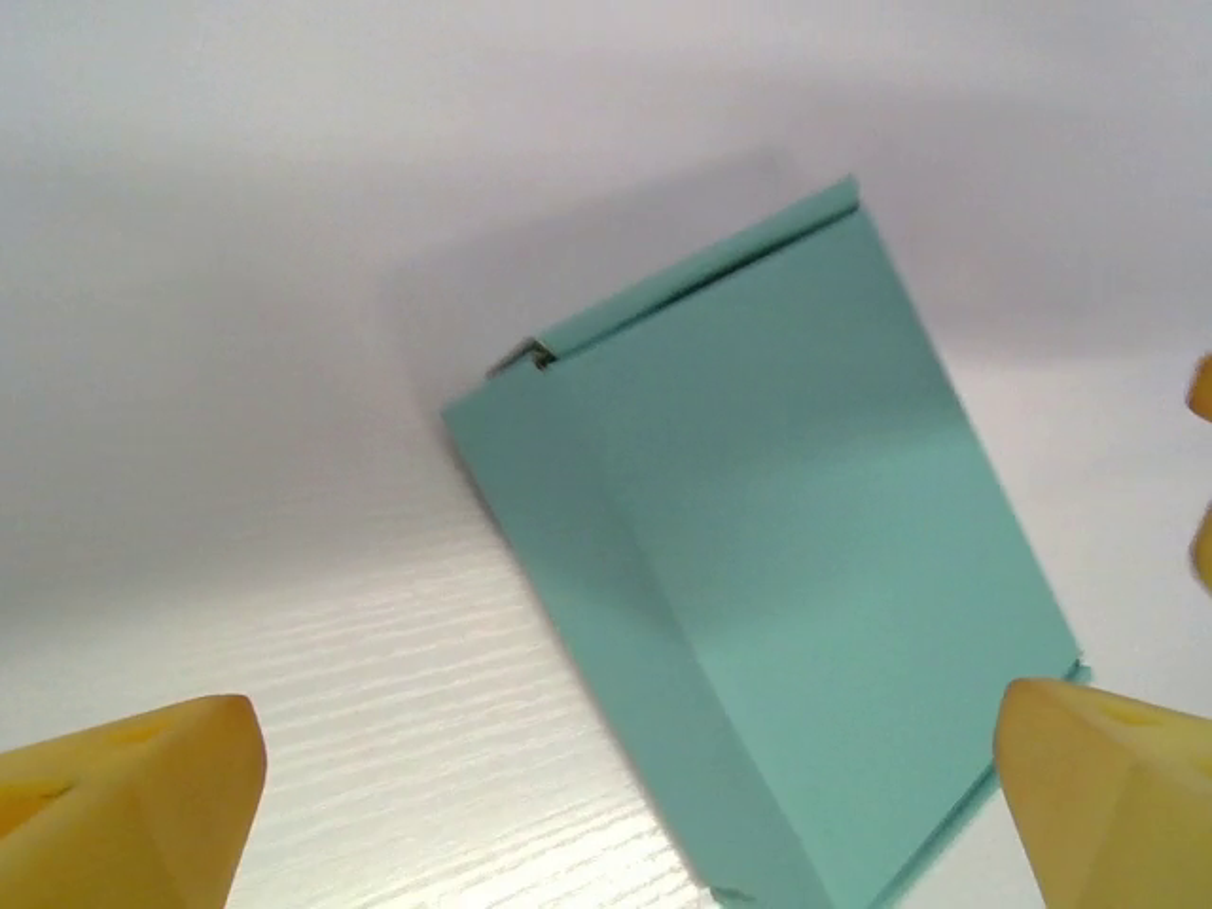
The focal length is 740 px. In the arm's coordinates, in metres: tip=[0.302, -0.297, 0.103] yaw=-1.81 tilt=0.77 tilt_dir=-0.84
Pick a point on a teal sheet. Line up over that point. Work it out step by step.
Teal sheet: at (701, 408)
Where the gripper would land: (426, 657)
Gap right in the picture: about 0.041 m
Gap up in the picture: about 0.052 m
Picture right, in the arm's axes = (cos(yaw), sin(yaw)) = (cos(-1.81), sin(-1.81)) = (-0.237, -0.972)
Picture up, in the arm's axes = (-sin(yaw), cos(yaw)) = (0.972, -0.237)
Move = gap right * picture right + gap up * picture up = 0.041 * (-0.237, -0.972) + 0.052 * (0.972, -0.237) = (0.041, -0.052) m
Goal = tip + move = (0.302, -0.297) + (0.041, -0.052) = (0.343, -0.349) m
Length of the move = sqrt(0.041^2 + (-0.052)^2) = 0.066 m
Lined up before moving (within 0.02 m)? 0.066 >= 0.02, so no
